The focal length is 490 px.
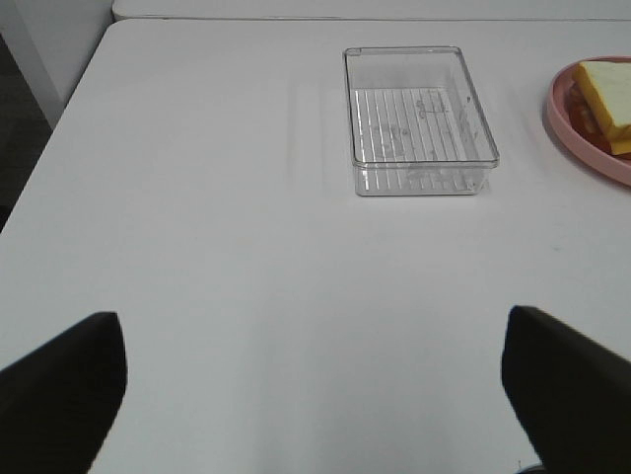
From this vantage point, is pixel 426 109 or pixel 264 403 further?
pixel 426 109

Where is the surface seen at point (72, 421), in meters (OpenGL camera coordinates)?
(-0.047, -0.040, -0.096)

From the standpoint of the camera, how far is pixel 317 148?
1.710ft

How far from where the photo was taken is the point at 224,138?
0.530 m

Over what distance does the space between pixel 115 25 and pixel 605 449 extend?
29.04 inches

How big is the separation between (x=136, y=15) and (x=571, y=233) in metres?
0.619

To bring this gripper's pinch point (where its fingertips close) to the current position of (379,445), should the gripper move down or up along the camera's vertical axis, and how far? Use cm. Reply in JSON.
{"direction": "down", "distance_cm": 12.3}

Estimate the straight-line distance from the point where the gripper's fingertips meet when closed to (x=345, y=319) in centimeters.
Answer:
27.7

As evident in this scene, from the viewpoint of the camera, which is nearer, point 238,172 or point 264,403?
point 264,403

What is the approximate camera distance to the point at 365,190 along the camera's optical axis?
0.478m

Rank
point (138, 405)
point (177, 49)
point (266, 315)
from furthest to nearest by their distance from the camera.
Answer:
point (177, 49) > point (266, 315) > point (138, 405)

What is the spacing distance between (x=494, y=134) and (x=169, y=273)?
370mm

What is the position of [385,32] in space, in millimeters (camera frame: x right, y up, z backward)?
(98, 251, -670)

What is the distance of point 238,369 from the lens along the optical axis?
0.364 metres

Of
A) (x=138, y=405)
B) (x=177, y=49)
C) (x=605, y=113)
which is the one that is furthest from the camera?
(x=177, y=49)

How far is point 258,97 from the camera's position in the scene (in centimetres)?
57.8

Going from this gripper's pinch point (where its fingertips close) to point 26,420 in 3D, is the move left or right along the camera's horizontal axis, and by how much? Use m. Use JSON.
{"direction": "left", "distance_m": 0.048}

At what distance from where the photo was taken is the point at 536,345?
0.346ft

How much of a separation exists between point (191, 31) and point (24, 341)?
457mm

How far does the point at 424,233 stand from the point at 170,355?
0.792ft

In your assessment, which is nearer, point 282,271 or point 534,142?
point 282,271

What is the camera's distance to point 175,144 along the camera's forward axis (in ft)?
1.716

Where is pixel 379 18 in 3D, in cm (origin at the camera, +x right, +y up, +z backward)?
(9.2, 27.8, -69.1)

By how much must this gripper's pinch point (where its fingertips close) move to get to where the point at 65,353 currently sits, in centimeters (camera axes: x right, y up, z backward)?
(-4.8, 0.5, 2.6)

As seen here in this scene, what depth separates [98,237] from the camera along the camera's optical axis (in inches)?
17.44

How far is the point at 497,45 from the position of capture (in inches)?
25.49

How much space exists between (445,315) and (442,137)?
0.717 ft
